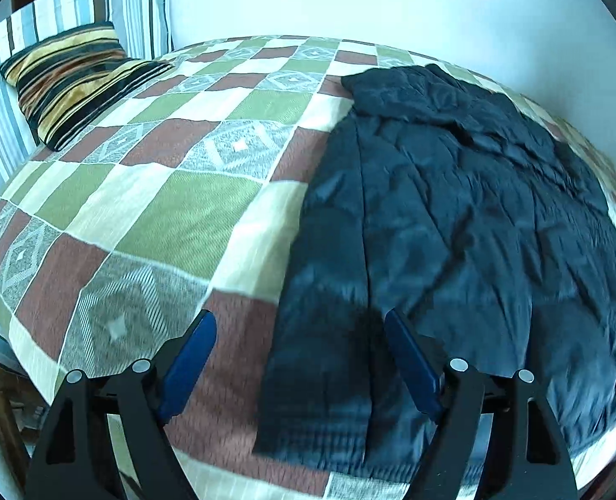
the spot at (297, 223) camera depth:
7.4 inches
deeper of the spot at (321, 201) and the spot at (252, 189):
the spot at (252, 189)
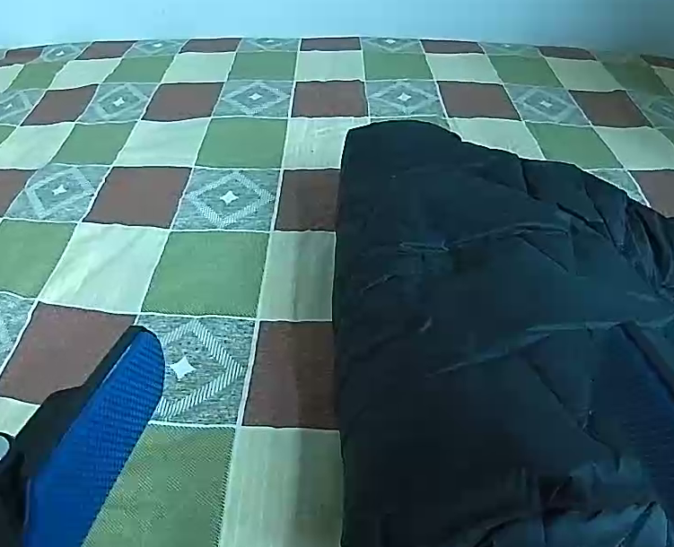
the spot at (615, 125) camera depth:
25.3 inches
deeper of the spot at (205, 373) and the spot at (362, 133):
the spot at (362, 133)
